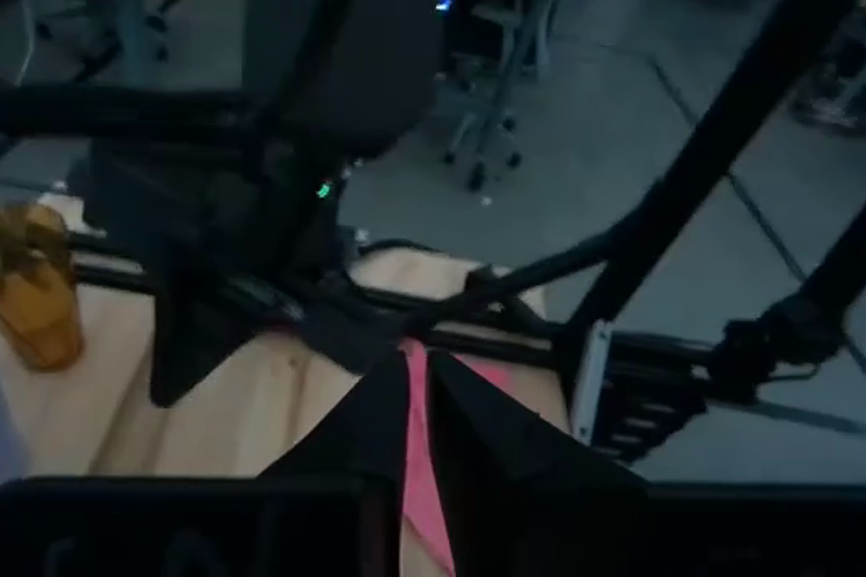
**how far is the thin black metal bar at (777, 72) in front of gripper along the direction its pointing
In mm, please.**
roughly 313 millimeters

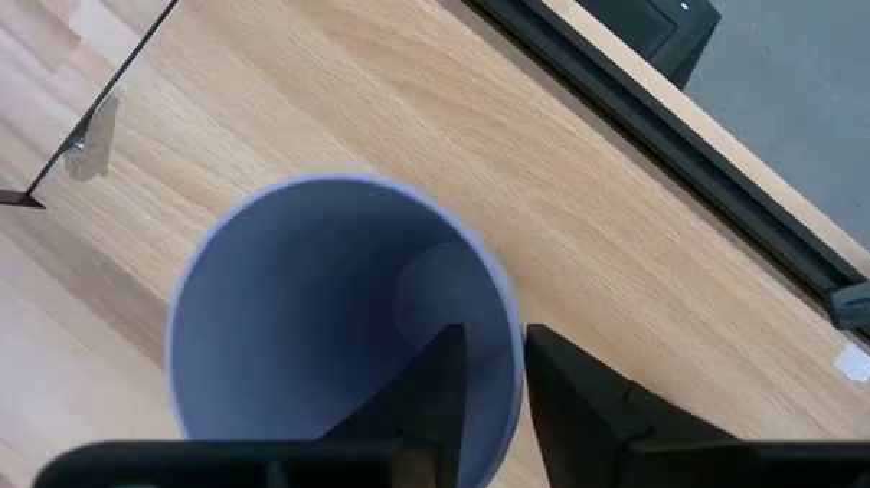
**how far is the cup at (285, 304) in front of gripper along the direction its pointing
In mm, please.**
roughly 27 millimeters

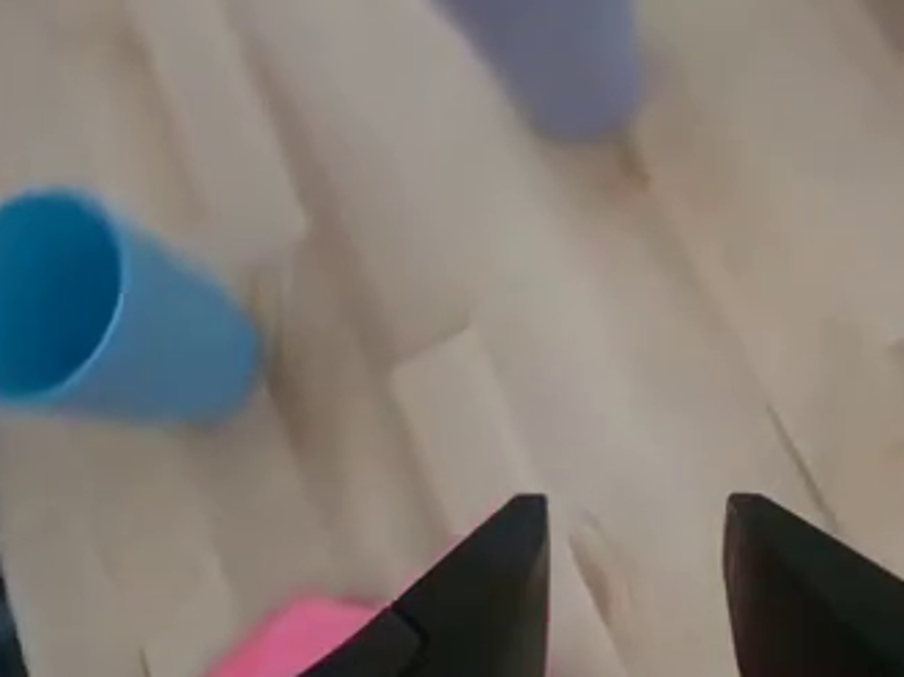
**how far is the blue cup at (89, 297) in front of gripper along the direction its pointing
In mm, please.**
roughly 251 millimeters

